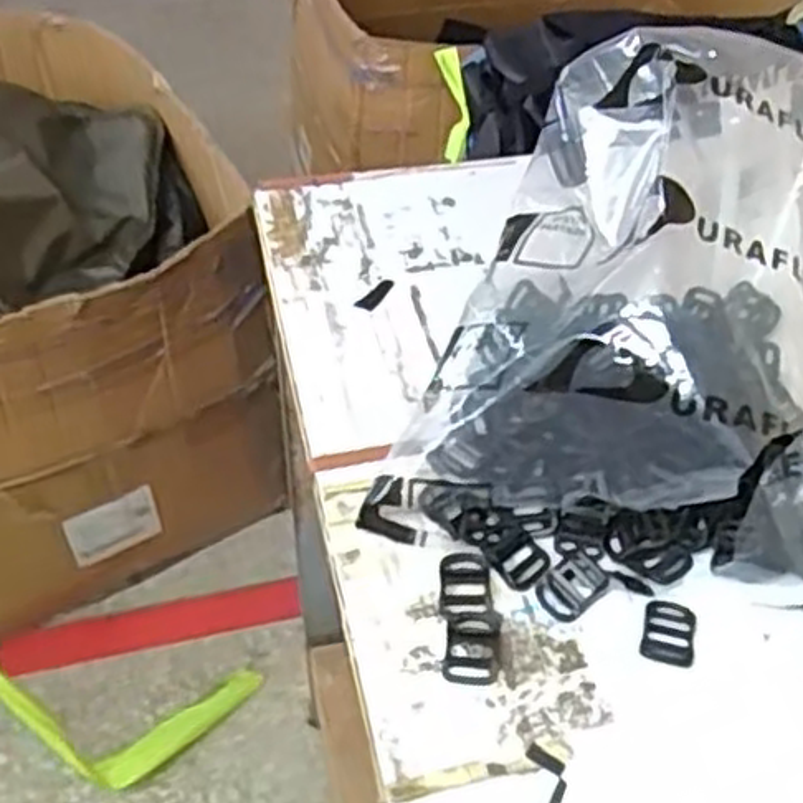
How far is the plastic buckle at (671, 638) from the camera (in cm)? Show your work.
Edge pixels: (667, 601), (667, 665)
Real size ≈ 3.3 cm
Size in pixels = 665 - 601 = 64 px
Focal length ≈ 1040 px
Depth = focal length × real size / size in pixels = 1040 × 3.3 / 64 = 53.6 cm
